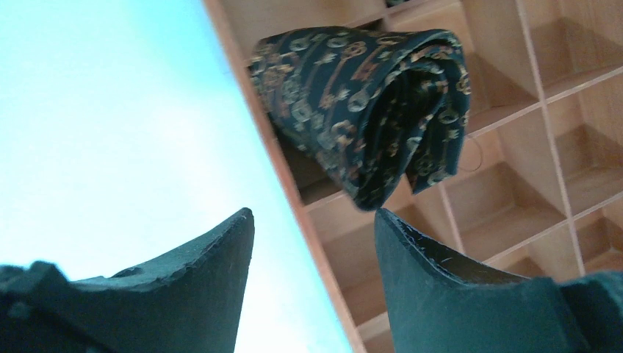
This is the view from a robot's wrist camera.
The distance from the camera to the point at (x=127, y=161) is 20.0 cm.
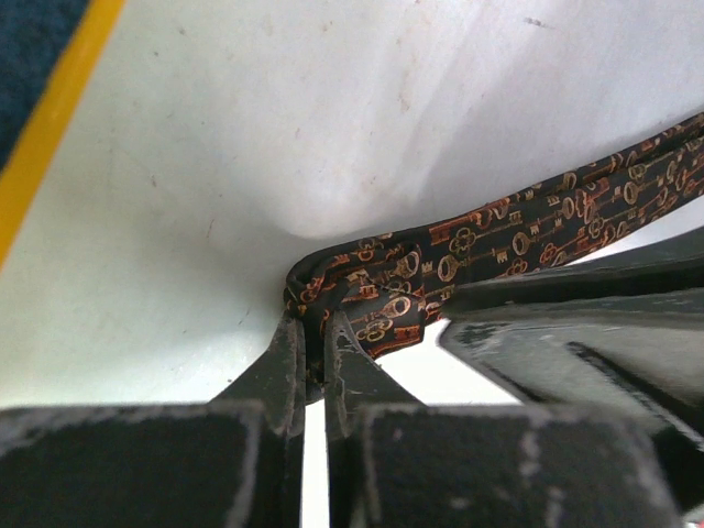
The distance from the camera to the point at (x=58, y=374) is 11.8 cm.
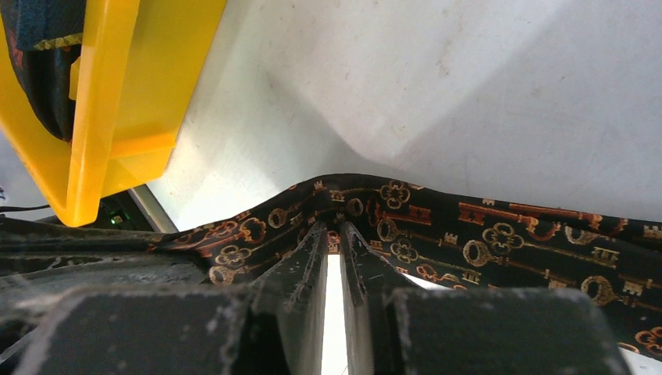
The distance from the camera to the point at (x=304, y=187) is 14.1 cm.
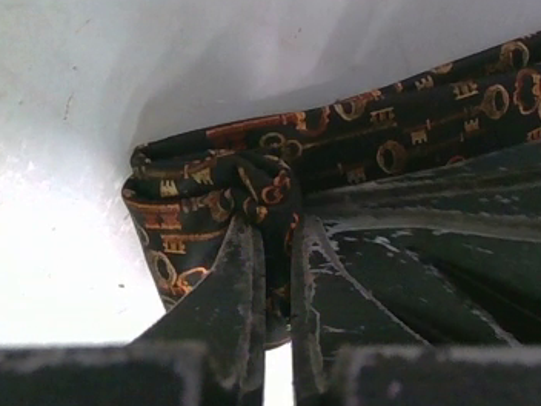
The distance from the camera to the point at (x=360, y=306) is 9.2 cm.
